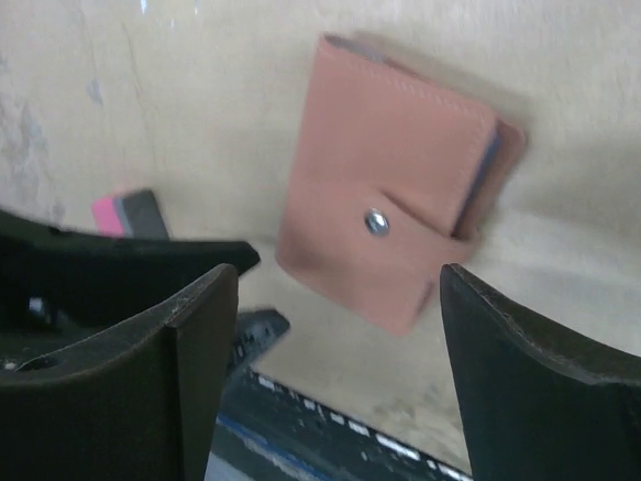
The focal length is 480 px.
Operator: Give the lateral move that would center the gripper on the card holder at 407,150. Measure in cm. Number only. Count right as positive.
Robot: 2.3
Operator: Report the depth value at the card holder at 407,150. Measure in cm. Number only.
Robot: 16.3
